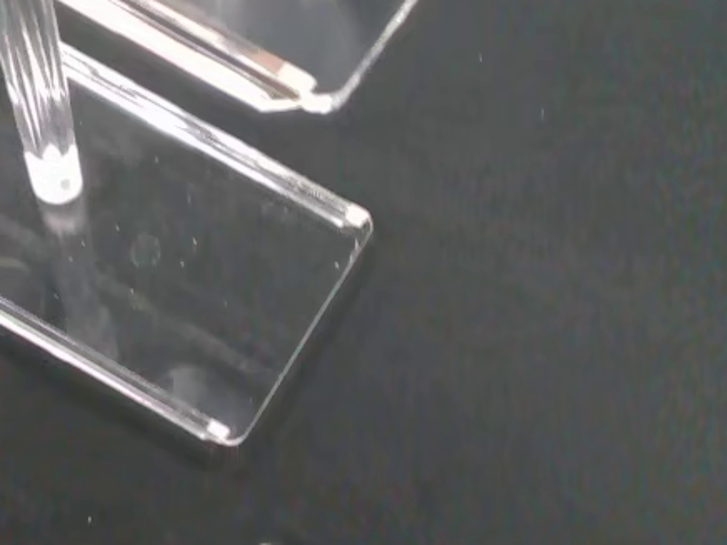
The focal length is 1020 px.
the surface at (115, 455) distance to camera: 31cm
Euclidean the surface at (302, 484)–the surface at (417, 252): 9cm
estimated depth of the surface at (539, 224): 37cm
